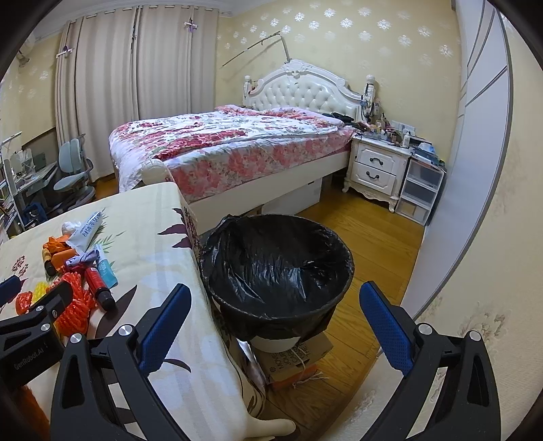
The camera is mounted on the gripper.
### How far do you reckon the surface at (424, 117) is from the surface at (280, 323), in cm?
I get 219.6 cm.

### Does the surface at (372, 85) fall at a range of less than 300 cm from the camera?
yes

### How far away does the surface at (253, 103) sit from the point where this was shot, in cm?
It's 263.7 cm away.

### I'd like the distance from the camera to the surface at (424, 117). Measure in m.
I'd estimate 1.402 m.

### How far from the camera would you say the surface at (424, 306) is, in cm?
Close to 44.8 cm.

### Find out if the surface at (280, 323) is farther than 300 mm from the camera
no

